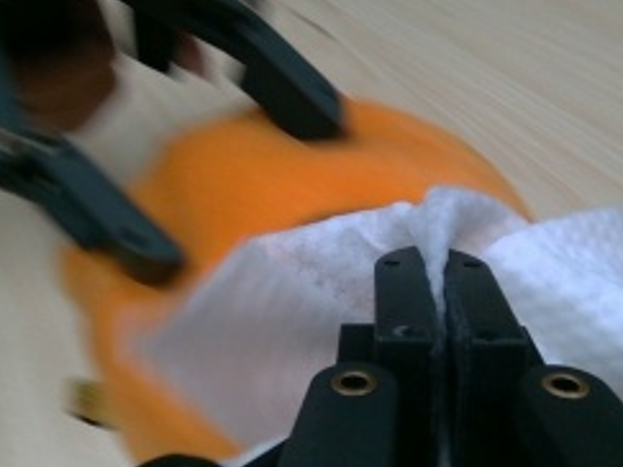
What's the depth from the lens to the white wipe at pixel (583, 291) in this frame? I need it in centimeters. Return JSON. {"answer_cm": 9.2}
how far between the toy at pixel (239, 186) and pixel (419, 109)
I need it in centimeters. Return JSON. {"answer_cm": 19.9}
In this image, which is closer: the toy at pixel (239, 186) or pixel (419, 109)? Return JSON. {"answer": "toy at pixel (239, 186)"}
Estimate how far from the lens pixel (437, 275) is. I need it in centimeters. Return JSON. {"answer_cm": 9.7}
